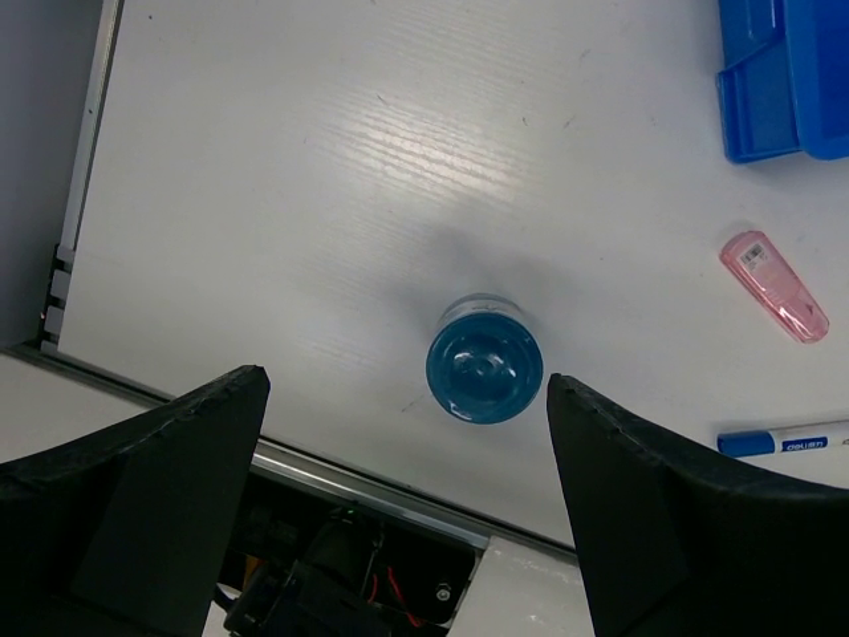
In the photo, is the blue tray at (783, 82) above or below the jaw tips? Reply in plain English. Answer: In the photo, the blue tray at (783, 82) is above the jaw tips.
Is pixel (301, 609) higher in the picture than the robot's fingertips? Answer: No.
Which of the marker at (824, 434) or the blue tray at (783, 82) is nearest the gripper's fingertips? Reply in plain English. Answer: Comparing distances from the fingertips to the marker at (824, 434) and to the blue tray at (783, 82), the shorter one belongs to the blue tray.
